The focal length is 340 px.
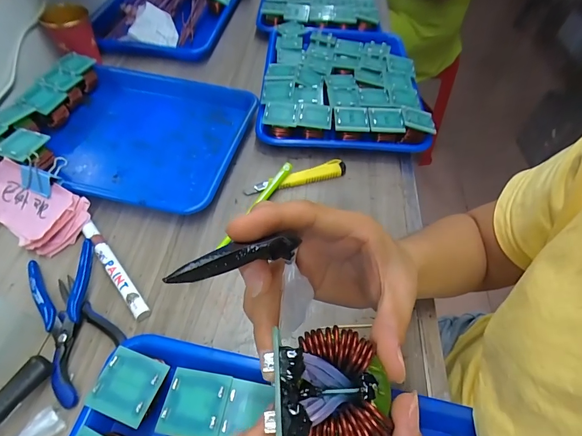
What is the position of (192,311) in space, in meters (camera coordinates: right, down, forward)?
(-0.099, 0.094, 0.345)

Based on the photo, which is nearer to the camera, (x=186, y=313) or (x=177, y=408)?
(x=177, y=408)

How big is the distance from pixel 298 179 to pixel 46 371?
12.84 inches

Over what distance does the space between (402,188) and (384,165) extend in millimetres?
46

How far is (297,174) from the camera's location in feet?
1.480

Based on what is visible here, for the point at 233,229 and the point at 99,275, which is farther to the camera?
the point at 99,275

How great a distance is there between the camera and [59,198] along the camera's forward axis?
0.390m

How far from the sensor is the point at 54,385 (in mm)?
292

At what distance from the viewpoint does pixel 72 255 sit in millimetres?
378

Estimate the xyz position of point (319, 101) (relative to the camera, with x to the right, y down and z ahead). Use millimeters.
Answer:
(41, -168, 494)

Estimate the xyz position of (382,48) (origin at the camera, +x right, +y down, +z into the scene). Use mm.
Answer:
(153, -283, 573)

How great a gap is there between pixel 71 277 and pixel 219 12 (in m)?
0.708

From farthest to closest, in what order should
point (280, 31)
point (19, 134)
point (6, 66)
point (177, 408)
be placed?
point (280, 31)
point (6, 66)
point (19, 134)
point (177, 408)

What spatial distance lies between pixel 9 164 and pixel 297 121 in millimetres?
347

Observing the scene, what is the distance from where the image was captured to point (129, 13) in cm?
76.7

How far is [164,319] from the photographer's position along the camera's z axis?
0.339 m

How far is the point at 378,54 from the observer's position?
1.871ft

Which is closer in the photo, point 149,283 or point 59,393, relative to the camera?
point 59,393

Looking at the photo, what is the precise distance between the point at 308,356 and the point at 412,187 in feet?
1.254

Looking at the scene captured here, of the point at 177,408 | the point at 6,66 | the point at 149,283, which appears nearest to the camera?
the point at 177,408

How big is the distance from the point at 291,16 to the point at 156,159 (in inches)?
17.37

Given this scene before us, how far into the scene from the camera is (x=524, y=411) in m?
0.220

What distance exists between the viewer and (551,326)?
0.218 meters
